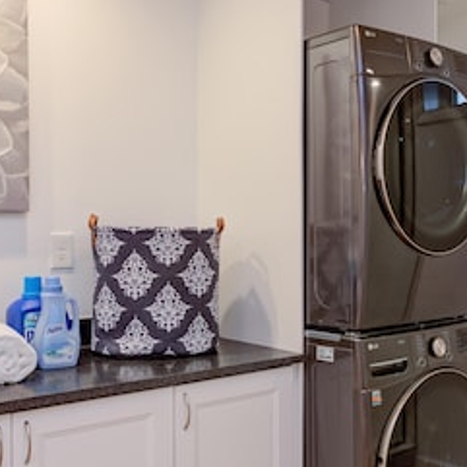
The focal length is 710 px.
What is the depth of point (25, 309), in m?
2.07
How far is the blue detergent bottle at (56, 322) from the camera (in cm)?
196.9
